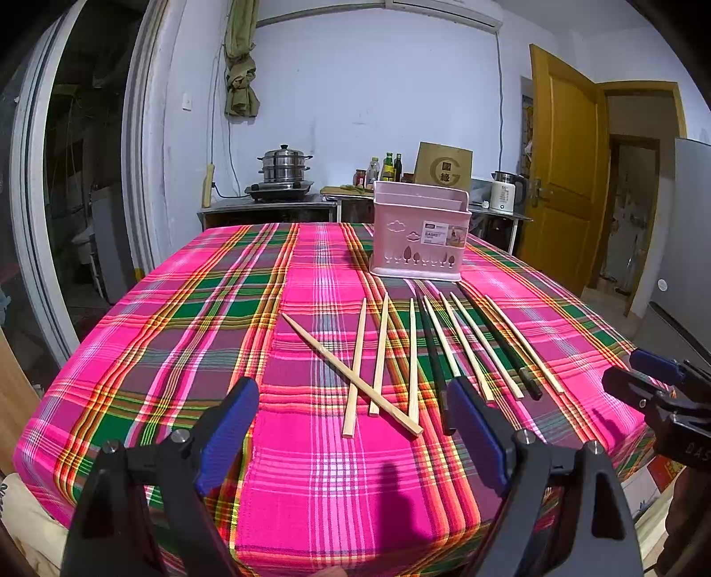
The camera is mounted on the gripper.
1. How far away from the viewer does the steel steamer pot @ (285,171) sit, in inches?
Around 51.7 in.
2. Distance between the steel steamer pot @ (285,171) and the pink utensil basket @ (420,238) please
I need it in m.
~1.207 m
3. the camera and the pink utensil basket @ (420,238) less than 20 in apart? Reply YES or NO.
YES
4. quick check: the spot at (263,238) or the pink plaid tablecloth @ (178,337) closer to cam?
Should be the pink plaid tablecloth @ (178,337).
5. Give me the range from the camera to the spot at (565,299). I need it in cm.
It's roughly 37.0 cm from the lens.
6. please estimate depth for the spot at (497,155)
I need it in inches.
It's roughly 59.8 in from the lens.
